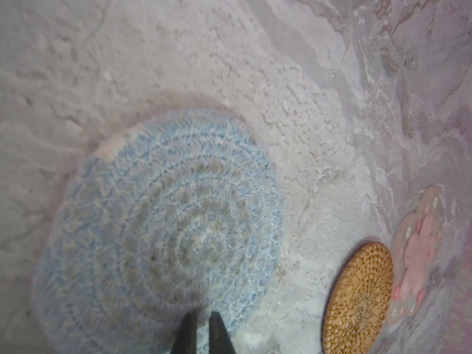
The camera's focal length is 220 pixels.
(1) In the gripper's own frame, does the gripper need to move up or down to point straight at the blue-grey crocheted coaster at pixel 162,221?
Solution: up
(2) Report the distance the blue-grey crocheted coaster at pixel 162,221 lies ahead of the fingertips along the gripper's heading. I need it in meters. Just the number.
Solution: 0.011
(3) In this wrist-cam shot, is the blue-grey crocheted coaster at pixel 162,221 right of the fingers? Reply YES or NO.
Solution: NO
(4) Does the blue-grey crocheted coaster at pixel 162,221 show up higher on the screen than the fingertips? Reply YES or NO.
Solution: YES
